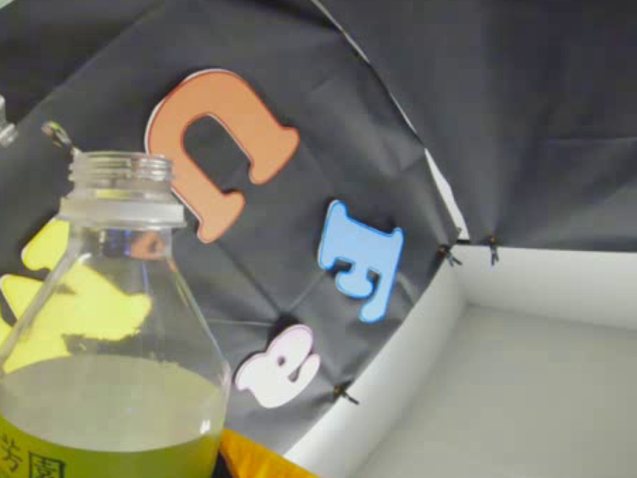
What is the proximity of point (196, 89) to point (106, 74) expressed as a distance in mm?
181

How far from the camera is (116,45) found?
2.247 feet

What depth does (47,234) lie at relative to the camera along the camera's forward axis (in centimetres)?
66.4

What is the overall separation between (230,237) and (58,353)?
85.9 cm

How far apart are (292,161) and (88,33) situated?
52.8cm

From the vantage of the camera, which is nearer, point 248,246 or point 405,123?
point 248,246

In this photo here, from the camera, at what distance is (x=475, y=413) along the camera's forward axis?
1.419m

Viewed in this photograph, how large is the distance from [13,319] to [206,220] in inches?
17.04

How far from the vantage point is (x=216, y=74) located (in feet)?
2.734

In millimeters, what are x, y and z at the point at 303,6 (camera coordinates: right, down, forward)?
(28, -611, 947)

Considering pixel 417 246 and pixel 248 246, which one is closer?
pixel 248 246

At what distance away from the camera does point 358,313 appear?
4.143ft

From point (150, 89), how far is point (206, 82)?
0.399ft

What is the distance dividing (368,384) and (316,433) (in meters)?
0.239

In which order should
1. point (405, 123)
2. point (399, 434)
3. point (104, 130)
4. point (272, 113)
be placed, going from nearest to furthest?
point (104, 130) < point (272, 113) < point (405, 123) < point (399, 434)

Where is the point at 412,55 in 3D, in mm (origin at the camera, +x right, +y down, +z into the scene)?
(263, -462, 963)

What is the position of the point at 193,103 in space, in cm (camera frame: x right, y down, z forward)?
(-22.1, -29.7, 81.2)

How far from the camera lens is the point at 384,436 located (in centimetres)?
154.0

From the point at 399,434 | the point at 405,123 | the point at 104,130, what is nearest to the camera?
the point at 104,130

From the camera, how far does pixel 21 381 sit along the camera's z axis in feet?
0.263

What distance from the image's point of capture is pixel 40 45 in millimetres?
592

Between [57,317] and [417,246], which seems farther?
[417,246]

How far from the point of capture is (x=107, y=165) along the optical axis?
0.096 m
